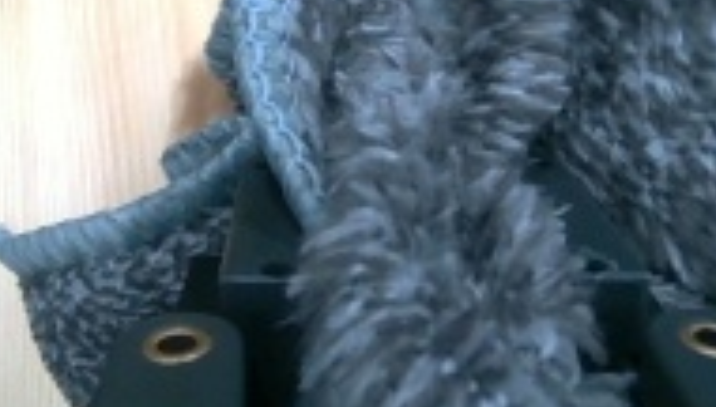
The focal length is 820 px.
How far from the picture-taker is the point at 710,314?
0.250 feet

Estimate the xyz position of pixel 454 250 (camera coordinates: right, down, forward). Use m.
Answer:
(0.009, 0.004, 0.080)

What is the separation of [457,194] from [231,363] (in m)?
0.030

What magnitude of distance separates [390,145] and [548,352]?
0.090 feet

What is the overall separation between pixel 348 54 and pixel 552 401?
5.1 cm

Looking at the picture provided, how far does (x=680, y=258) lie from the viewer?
0.111m

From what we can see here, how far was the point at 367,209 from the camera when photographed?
0.266 ft

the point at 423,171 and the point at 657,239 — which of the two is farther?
the point at 657,239

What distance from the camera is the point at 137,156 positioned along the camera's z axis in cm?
18.7

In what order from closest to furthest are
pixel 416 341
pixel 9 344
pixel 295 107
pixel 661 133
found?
pixel 416 341 → pixel 295 107 → pixel 661 133 → pixel 9 344

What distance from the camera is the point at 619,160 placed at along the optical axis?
0.388ft

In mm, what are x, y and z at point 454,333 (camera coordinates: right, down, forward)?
(8, 11, 72)

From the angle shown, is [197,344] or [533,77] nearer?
[197,344]

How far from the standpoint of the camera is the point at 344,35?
10.5 centimetres

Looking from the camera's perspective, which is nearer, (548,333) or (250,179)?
(548,333)

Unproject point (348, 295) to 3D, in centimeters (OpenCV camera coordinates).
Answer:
(-0.1, 0.8, 7.4)

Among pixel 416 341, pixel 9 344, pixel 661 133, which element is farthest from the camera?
pixel 9 344

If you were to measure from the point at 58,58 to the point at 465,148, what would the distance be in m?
0.136

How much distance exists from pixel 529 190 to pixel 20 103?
140 mm

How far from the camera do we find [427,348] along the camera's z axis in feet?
0.230

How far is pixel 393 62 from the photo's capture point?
9.7cm

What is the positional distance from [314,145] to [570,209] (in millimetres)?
30

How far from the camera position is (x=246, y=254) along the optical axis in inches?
3.33
